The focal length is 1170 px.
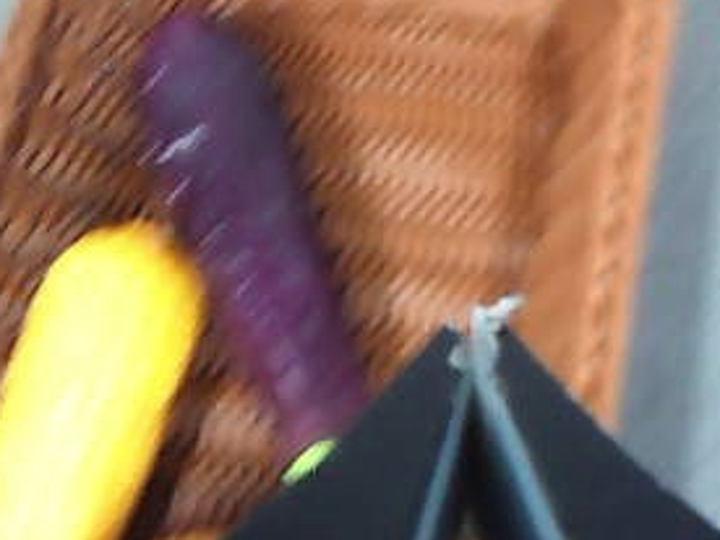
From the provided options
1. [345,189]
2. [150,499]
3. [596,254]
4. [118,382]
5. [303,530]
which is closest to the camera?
[303,530]

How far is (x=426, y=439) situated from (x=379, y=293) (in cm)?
26.8

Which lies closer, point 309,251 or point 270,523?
point 270,523

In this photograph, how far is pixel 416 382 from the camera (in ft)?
0.37

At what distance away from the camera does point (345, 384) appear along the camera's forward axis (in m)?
0.33

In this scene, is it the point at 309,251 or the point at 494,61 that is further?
the point at 494,61

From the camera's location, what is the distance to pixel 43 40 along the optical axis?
1.160 feet

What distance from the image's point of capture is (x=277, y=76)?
400 mm

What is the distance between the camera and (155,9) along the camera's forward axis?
390 mm

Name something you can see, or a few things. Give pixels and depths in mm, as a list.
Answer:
- yellow vegetable [76,405]: 327 mm

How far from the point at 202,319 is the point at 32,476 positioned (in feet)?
0.20

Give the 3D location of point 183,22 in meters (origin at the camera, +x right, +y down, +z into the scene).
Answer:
(-0.054, -0.076, 0.363)

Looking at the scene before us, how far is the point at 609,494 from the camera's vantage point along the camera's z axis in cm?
9.3

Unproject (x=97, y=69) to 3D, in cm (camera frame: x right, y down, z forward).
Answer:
(-8.1, -6.3, 37.2)

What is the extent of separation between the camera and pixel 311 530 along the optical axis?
88mm

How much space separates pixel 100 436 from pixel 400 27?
16.5 centimetres

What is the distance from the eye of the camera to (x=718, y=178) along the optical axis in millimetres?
367

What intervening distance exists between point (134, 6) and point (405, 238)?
0.12 meters
